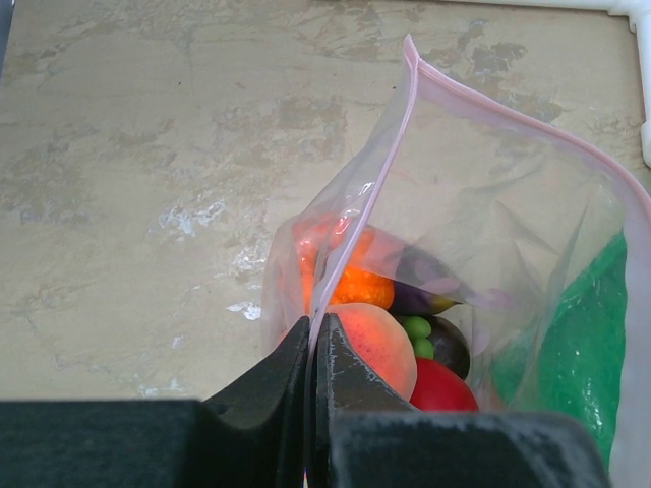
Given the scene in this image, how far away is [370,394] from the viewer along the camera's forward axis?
0.080 metres

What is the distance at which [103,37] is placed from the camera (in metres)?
0.532

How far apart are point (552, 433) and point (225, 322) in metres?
0.391

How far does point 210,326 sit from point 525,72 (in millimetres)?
419

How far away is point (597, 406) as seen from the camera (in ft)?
0.733

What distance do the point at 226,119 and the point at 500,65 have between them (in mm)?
305

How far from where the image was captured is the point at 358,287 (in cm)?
20.2

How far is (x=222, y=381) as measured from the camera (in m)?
0.385

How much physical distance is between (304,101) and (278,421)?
1.482ft

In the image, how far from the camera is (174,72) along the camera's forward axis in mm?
505

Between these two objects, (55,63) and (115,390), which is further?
(55,63)

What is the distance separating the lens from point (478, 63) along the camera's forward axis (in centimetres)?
47.3

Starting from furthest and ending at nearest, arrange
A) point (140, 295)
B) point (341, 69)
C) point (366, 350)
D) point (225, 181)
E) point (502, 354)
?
point (341, 69), point (225, 181), point (140, 295), point (502, 354), point (366, 350)

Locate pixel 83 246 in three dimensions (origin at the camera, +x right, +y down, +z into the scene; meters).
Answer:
(-0.240, 0.003, 0.442)

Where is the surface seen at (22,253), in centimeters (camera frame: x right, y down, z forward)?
(-30.3, 1.0, 44.6)

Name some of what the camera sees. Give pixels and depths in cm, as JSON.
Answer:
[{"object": "red tomato", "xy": [437, 387], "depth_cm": 18.3}, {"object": "orange fruit", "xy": [356, 287], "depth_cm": 20.2}, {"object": "dark purple eggplant", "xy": [451, 344], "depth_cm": 23.3}]

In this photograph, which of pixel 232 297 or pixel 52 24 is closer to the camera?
pixel 232 297

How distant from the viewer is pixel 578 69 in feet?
1.503
